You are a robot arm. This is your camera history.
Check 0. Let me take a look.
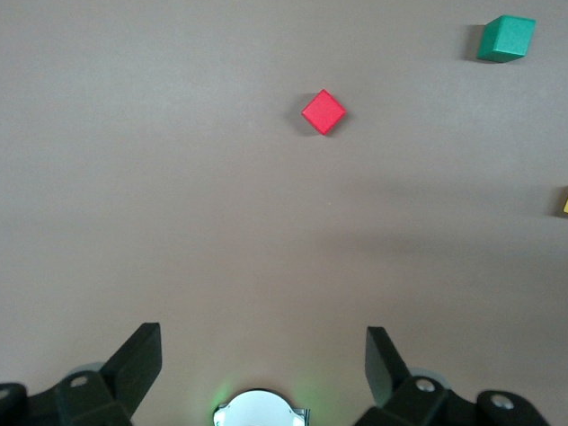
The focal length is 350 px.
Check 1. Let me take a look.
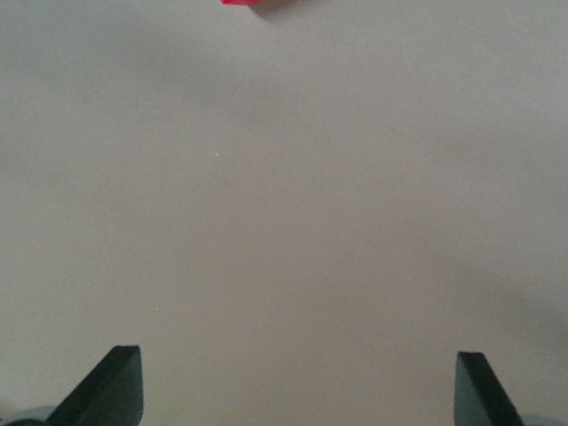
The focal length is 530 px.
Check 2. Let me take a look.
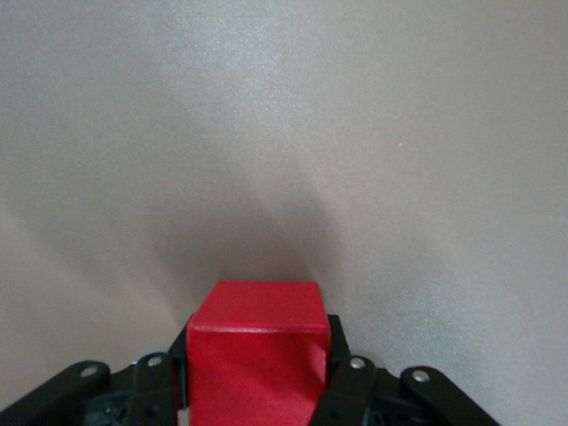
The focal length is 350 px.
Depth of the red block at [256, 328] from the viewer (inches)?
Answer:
4.5 inches
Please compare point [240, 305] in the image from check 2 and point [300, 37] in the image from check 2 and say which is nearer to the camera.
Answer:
Point [240, 305] in the image from check 2
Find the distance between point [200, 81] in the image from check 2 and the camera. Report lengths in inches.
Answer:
6.1 inches
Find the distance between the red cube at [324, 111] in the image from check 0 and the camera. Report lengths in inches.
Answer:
20.9 inches
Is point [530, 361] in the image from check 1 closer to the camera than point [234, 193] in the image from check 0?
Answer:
Yes
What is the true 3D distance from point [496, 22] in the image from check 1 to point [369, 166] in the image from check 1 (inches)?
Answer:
5.5 inches
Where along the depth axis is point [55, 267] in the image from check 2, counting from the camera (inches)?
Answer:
6.7 inches
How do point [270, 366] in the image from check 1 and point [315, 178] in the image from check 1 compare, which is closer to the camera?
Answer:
Point [315, 178] in the image from check 1
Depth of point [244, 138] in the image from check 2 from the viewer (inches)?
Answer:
6.3 inches
